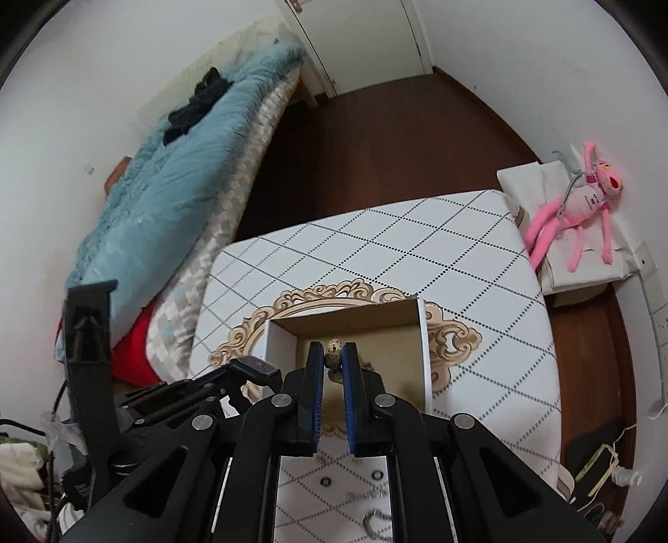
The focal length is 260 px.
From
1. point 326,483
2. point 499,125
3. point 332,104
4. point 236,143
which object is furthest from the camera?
point 332,104

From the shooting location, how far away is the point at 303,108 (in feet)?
6.05

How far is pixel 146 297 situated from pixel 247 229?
88.9 cm

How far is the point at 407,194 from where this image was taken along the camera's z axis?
1002mm

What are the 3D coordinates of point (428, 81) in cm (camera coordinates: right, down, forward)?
(75.2, -158.5, 144.5)

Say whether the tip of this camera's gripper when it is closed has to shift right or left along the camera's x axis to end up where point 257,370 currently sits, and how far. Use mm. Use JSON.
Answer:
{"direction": "left", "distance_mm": 63}

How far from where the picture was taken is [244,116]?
0.77m

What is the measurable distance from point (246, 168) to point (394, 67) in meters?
1.77

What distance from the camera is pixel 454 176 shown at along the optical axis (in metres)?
0.95

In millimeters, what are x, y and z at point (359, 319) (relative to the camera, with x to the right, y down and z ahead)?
(32, 41, 297)

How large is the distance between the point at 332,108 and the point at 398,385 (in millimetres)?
2013

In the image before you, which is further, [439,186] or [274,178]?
[274,178]

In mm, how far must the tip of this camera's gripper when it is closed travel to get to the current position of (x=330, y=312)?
156

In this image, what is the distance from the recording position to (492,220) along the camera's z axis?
322 millimetres

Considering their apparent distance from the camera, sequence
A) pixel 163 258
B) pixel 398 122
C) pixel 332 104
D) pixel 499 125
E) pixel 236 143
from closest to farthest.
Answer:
pixel 163 258, pixel 236 143, pixel 499 125, pixel 398 122, pixel 332 104

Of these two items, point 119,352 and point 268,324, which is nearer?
point 268,324

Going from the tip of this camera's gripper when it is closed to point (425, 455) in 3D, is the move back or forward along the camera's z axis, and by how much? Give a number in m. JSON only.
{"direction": "back", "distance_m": 0.076}

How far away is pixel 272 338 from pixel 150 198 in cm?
50.6

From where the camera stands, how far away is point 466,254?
1.044ft

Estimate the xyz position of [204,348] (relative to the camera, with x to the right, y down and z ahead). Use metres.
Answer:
(-0.231, 0.116, 0.419)

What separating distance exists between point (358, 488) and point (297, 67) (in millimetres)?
1979

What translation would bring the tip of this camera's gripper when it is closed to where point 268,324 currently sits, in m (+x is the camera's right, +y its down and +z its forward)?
(-0.077, 0.012, 0.171)

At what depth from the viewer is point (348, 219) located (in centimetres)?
42.5

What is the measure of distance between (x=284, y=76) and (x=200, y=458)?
66.43 inches

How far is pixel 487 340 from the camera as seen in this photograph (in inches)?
10.25

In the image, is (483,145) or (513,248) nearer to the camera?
(513,248)

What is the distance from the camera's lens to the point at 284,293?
40.5 centimetres
